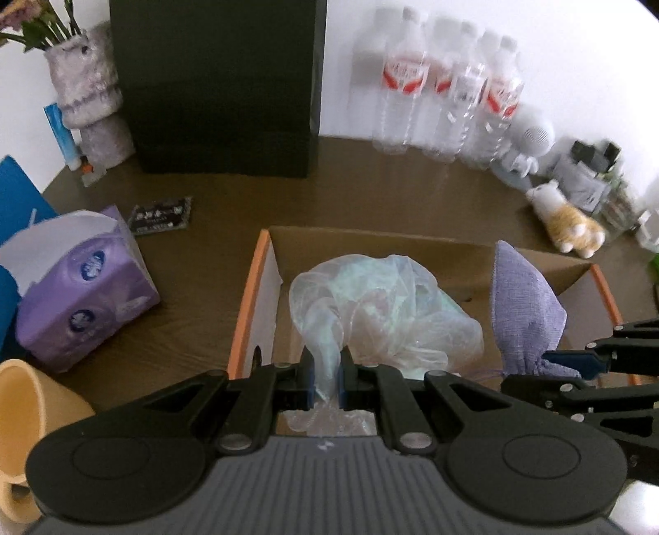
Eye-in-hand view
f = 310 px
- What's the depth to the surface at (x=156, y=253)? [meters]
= 0.297
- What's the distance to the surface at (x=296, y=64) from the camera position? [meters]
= 0.260
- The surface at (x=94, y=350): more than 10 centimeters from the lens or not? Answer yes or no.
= yes
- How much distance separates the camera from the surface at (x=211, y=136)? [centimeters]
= 33.7
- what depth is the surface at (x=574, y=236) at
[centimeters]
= 31.1
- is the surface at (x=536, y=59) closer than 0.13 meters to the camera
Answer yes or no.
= no
